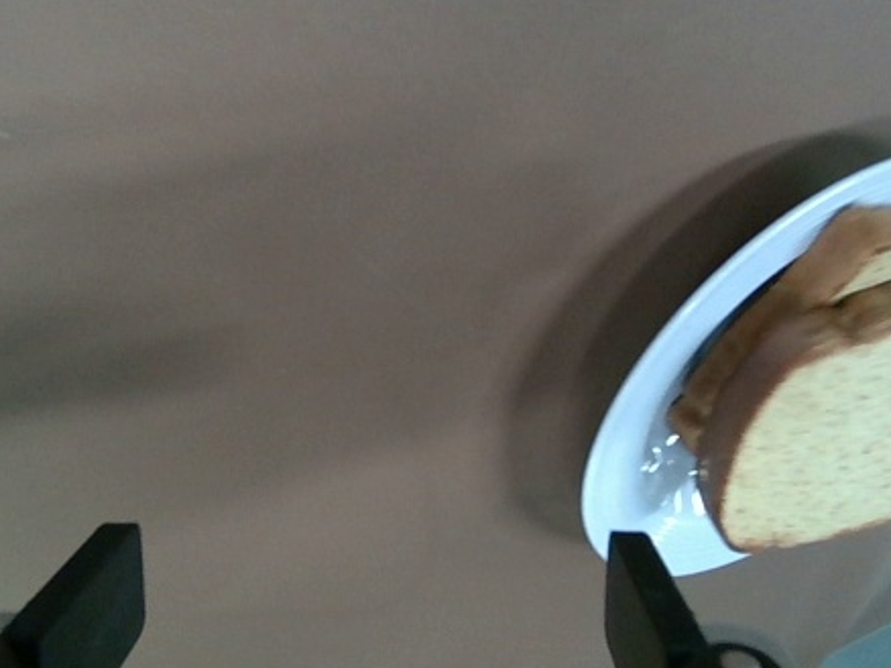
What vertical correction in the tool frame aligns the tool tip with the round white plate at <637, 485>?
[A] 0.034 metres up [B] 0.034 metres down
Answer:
B
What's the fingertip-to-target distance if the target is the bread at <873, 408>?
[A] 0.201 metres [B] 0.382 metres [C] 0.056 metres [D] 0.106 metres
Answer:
A
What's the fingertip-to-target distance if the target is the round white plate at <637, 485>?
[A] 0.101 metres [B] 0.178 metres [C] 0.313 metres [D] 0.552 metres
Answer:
B
